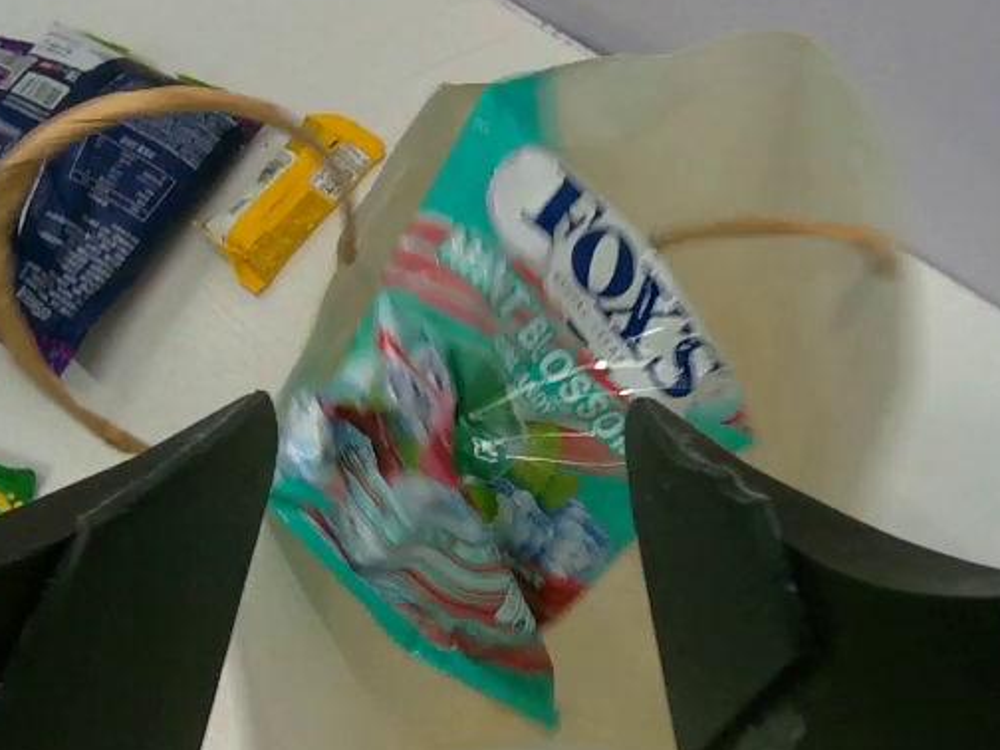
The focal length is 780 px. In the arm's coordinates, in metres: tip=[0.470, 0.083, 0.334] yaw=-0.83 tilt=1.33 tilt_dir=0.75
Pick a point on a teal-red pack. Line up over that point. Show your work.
Teal-red pack: pixel (502, 459)
Going straight down, the gripper lands at: (473, 504)
Offset right in the picture ≈ 0.008 m
Offset up in the picture ≈ 0.015 m
Picture right, in the arm's axes = (cos(yaw), sin(yaw)) = (cos(-0.83), sin(-0.83)) = (0.675, -0.738)
Picture up, in the arm's axes = (-sin(yaw), cos(yaw)) = (0.738, 0.675)
Move = offset right · picture right + offset up · picture up = 0.008 · (0.675, -0.738) + 0.015 · (0.738, 0.675) = (0.016, 0.004) m
New position = tip + move = (0.470, 0.083) + (0.016, 0.004) = (0.486, 0.087) m
Length of the move = √(0.016² + 0.004²) = 0.016 m
Lined up to begin with (within 0.02 m)? 0.016 < 0.02, so yes
